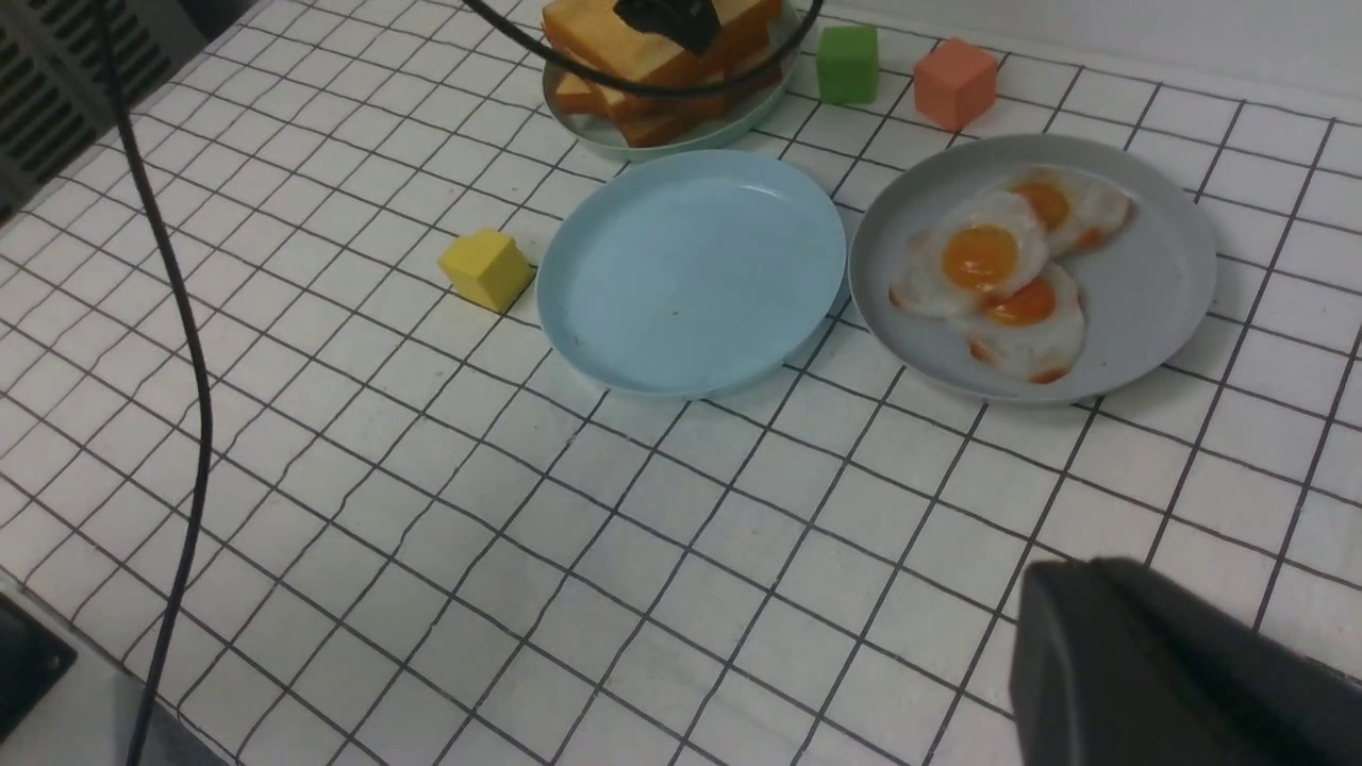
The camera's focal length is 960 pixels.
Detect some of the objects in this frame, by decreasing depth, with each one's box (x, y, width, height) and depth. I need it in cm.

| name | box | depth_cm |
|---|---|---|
| light green plate | [543, 4, 257, 159] | 67.2 |
| bread slice | [554, 72, 51, 44] | 65.1 |
| bread slice | [616, 111, 88, 37] | 63.7 |
| green cube | [816, 26, 63, 78] | 62.4 |
| red cube | [914, 38, 84, 94] | 59.0 |
| light blue plate | [536, 150, 311, 248] | 58.7 |
| yellow cube | [438, 229, 96, 84] | 58.4 |
| fried egg | [1004, 167, 129, 90] | 54.5 |
| fried egg | [890, 190, 158, 127] | 53.2 |
| gray plate | [848, 135, 368, 268] | 51.8 |
| fried egg | [950, 264, 135, 120] | 51.2 |

